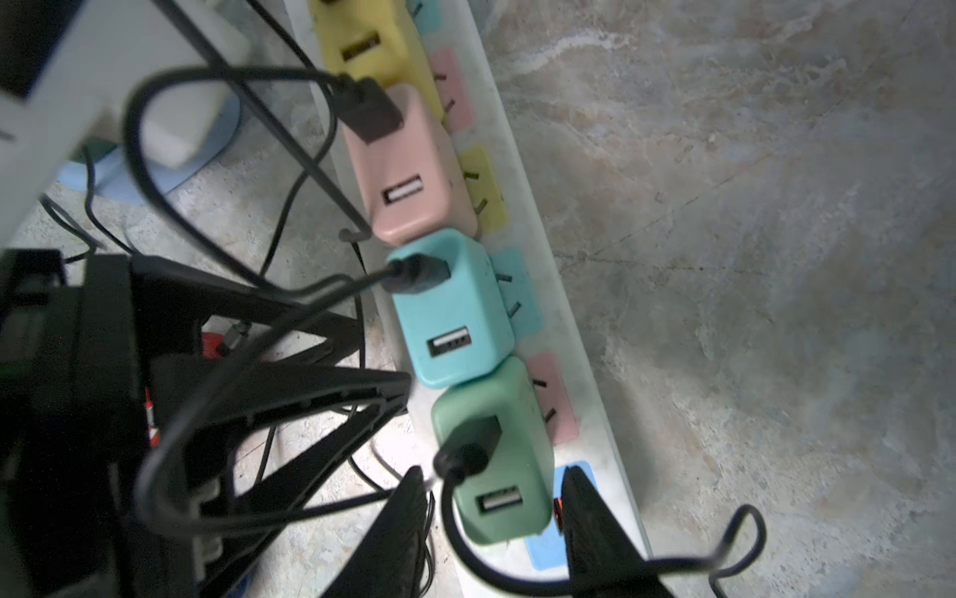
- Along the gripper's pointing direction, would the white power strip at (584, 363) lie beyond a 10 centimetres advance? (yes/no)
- No
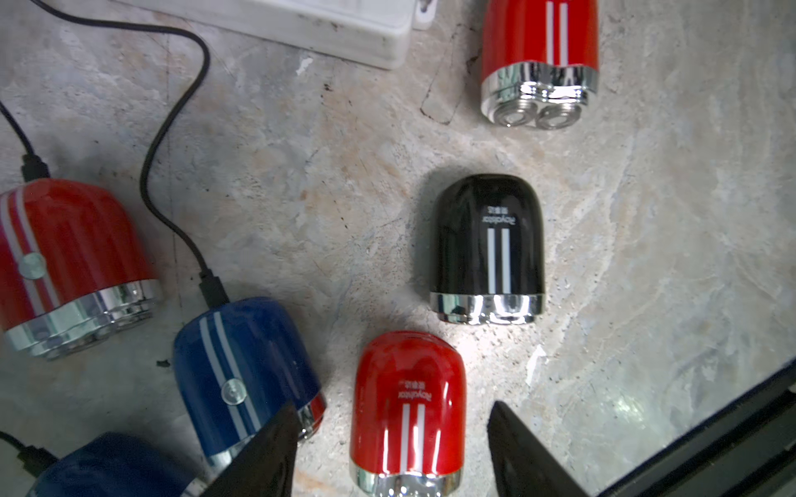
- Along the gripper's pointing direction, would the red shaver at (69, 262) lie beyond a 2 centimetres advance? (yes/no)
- Yes
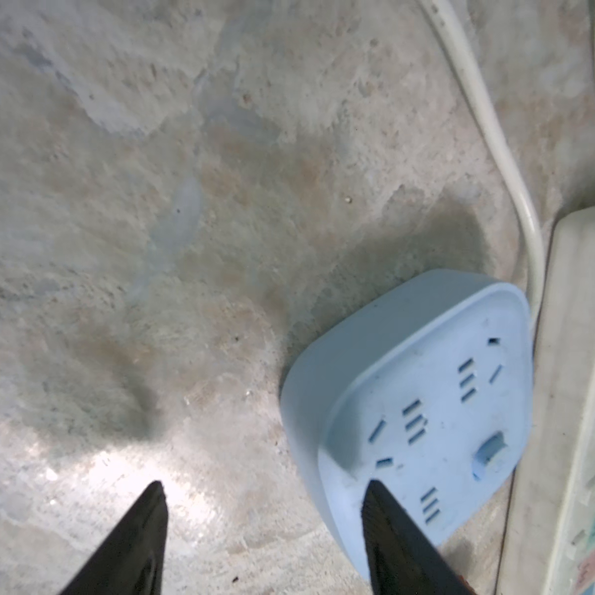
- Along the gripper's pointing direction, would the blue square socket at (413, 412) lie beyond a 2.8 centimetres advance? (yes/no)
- No
